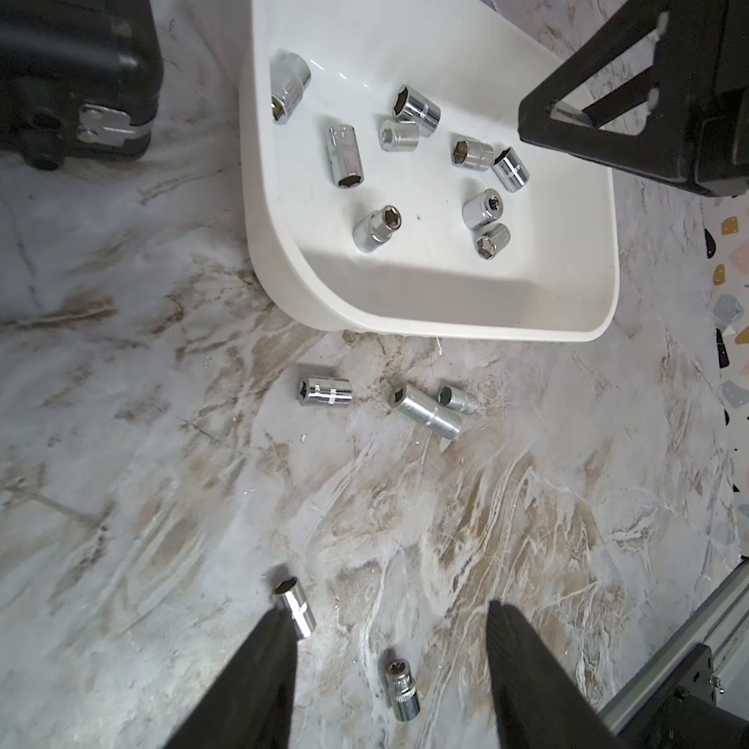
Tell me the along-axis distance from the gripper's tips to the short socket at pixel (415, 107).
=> The forward offset of the short socket at pixel (415, 107) from the gripper's fingertips along the tool axis is 232 millimeters.
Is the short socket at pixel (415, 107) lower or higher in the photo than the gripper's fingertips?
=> The short socket at pixel (415, 107) is higher in the photo.
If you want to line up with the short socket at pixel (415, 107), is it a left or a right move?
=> With the gripper as reference, the short socket at pixel (415, 107) sits to the right.
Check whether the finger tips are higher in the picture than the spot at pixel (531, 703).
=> Yes.
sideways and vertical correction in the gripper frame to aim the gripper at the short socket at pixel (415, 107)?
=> The in-plane displacement from the gripper axis to the short socket at pixel (415, 107) amounts to 13 millimeters to the right and 115 millimeters up.
